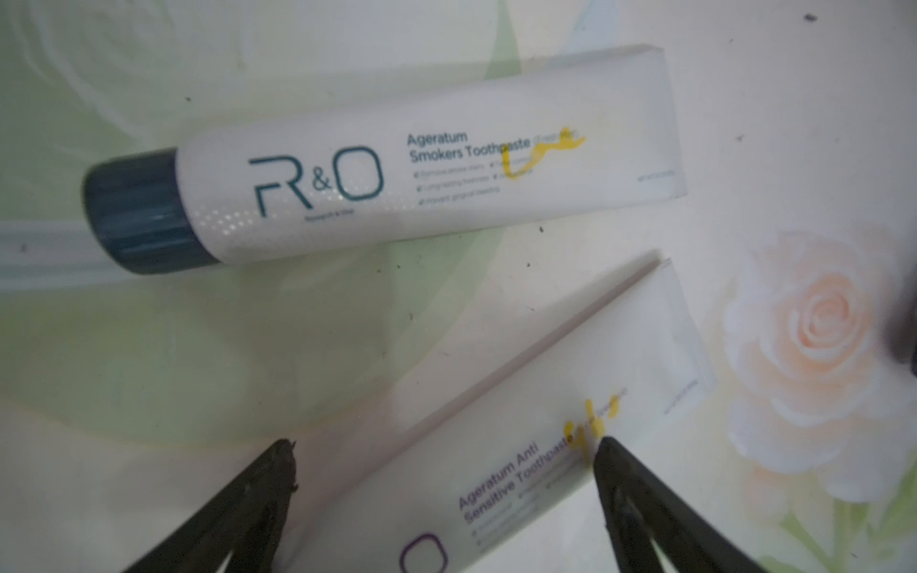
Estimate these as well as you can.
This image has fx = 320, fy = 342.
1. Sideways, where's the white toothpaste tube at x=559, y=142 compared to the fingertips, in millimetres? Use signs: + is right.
+31
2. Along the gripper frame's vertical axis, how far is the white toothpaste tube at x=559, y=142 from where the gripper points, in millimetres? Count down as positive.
-79
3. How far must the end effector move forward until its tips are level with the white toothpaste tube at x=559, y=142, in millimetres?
39
